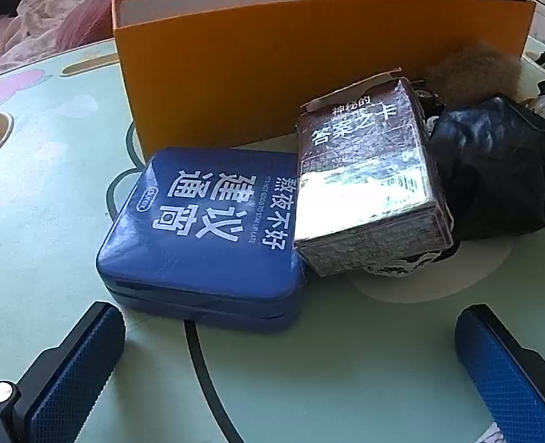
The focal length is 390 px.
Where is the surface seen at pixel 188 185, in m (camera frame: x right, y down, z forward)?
(-0.029, -0.012, 0.134)

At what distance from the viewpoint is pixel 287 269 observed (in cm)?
11.1

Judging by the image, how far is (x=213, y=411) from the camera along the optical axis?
103 mm

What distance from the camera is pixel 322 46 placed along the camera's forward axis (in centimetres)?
16.0

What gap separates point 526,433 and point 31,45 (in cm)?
81.9

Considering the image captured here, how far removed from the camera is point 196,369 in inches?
4.41

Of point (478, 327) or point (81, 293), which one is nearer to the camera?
point (478, 327)

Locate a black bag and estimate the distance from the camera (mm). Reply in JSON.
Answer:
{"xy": [508, 170], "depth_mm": 113}

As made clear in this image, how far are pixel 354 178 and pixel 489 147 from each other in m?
0.05

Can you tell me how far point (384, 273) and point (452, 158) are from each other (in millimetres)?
45

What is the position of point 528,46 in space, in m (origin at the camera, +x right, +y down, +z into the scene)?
(0.243, -0.162, 0.288)

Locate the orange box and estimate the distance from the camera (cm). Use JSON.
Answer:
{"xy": [322, 68], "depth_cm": 16.9}

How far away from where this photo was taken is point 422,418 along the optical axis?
0.322 ft

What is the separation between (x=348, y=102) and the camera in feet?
0.45

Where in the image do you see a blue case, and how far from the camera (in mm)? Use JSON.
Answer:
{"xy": [201, 234], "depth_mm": 119}

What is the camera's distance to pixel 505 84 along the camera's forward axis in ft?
0.55

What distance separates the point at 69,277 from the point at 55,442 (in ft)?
0.26

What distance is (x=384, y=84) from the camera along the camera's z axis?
13.2 centimetres

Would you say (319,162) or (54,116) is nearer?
(319,162)

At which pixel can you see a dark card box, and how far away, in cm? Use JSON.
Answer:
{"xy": [367, 190], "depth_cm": 10.7}

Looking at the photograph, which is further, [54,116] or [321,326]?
[54,116]
